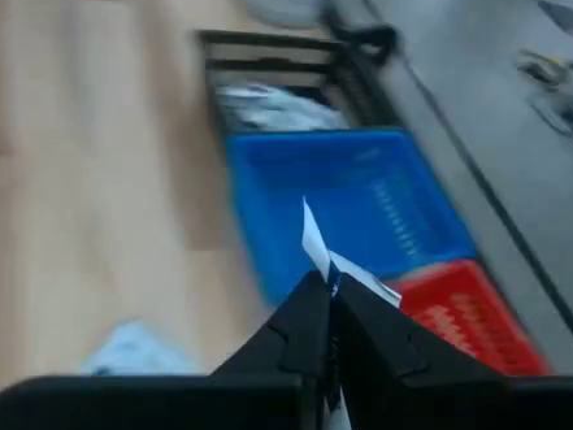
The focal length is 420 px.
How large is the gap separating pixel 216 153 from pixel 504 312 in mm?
240

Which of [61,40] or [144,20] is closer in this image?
[61,40]

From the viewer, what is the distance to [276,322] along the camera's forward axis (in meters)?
0.077

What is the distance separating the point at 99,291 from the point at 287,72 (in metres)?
0.255

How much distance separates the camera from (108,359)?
9.07 inches

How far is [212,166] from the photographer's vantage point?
331mm

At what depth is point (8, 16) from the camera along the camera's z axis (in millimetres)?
342

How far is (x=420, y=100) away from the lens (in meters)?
2.271

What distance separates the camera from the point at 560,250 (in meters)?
1.950

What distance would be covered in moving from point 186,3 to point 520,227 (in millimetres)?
1934

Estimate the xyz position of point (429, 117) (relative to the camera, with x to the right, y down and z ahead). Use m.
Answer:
(0.753, -0.512, 2.209)

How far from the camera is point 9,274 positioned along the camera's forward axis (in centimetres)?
23.7

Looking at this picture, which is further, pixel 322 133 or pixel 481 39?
pixel 481 39

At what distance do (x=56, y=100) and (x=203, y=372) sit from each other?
0.739 feet

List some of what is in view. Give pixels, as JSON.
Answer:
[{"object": "white packet", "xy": [317, 252]}]

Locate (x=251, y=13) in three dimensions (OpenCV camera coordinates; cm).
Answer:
(-3.9, -22.5, 46.9)

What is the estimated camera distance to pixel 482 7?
3366 mm

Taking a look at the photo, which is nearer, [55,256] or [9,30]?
[55,256]
